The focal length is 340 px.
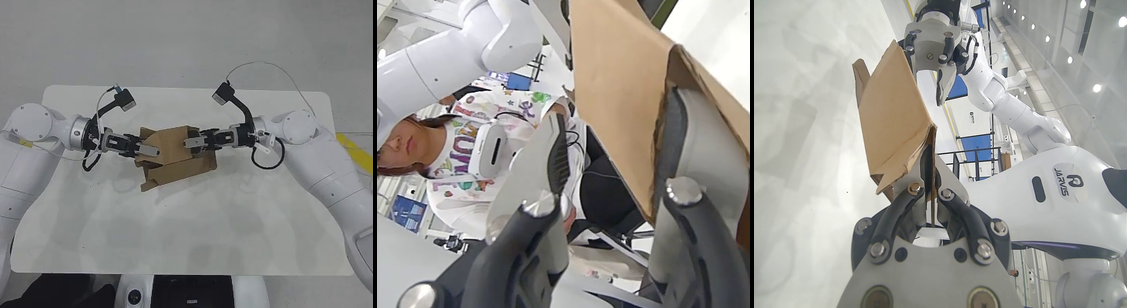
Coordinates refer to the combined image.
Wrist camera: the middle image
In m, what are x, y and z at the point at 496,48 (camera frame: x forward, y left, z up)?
(0.450, 0.090, 0.142)

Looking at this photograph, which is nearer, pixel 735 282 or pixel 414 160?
pixel 735 282

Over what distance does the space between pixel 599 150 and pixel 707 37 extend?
557 mm

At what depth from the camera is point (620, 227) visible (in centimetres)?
90.9

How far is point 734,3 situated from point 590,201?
62.3cm

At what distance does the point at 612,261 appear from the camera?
1014 mm

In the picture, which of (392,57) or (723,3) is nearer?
(723,3)

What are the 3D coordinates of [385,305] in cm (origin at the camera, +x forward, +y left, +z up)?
(41.6, 19.5, -16.6)

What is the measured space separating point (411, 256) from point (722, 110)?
461 millimetres

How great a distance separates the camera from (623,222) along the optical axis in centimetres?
89.2

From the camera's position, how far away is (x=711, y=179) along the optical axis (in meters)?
0.083

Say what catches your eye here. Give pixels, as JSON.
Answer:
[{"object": "carton", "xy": [610, 76]}]

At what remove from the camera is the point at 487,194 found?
3.151 ft

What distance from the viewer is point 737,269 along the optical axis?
0.220 feet

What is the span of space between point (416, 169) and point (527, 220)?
96.0cm

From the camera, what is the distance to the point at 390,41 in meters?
5.482

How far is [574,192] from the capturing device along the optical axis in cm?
95.0

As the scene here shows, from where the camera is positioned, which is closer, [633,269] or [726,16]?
[726,16]
